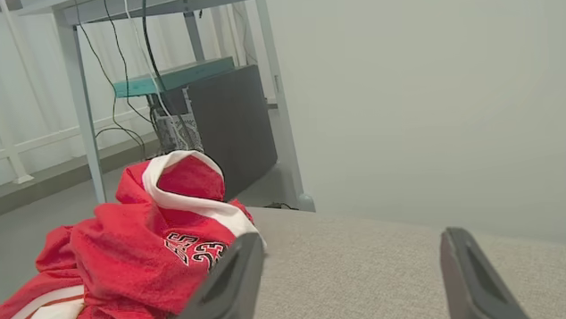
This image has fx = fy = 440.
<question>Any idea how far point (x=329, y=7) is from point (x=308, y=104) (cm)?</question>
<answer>18.5 cm.</answer>
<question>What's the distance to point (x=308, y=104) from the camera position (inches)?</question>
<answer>34.5 in.</answer>
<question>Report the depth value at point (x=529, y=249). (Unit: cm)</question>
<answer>37.6 cm.</answer>
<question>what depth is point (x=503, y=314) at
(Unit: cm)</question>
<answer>7.2 cm.</answer>
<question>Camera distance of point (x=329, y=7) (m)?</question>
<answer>0.779 m.</answer>
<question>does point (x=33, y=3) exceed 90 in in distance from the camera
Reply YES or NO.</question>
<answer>NO.</answer>
